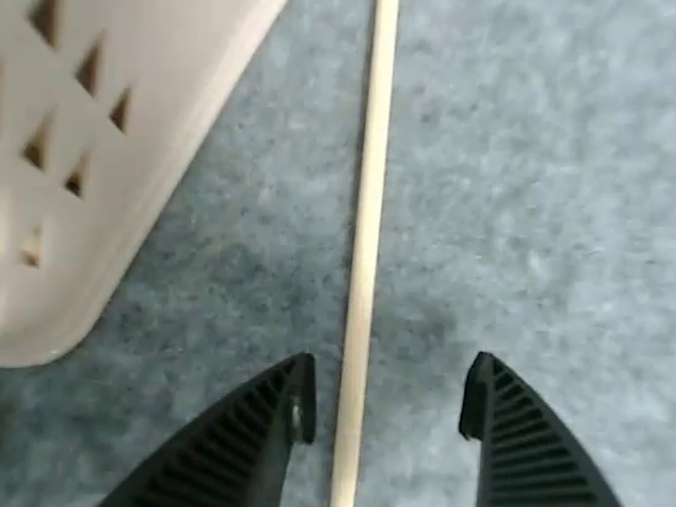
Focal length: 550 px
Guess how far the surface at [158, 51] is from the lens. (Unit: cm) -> about 11.5cm
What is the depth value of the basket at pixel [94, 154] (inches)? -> about 4.4in
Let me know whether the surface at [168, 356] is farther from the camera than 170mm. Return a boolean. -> false
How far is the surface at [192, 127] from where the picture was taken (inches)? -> about 5.4in
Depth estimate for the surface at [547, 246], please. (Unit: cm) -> about 13.4cm
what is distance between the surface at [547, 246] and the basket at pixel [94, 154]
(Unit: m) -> about 0.103m
